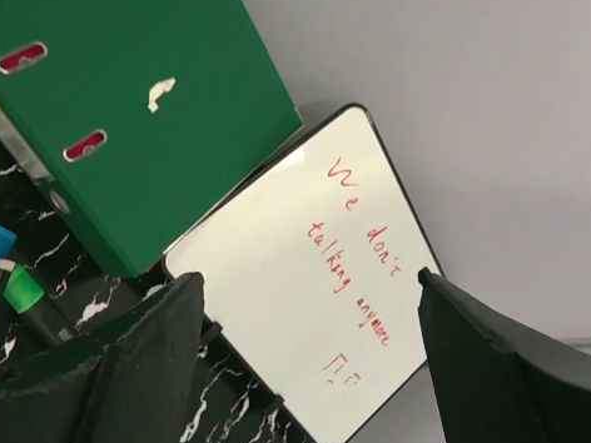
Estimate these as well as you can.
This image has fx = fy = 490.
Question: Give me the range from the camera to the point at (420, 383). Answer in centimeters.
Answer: 80.9 cm, roughly.

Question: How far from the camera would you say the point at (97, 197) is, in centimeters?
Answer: It's about 42.3 cm away.

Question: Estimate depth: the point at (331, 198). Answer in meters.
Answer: Estimated at 0.592 m.

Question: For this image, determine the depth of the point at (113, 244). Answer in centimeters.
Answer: Approximately 43.3 cm.

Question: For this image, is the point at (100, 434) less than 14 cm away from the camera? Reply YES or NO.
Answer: YES

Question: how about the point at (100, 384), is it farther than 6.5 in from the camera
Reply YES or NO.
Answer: NO

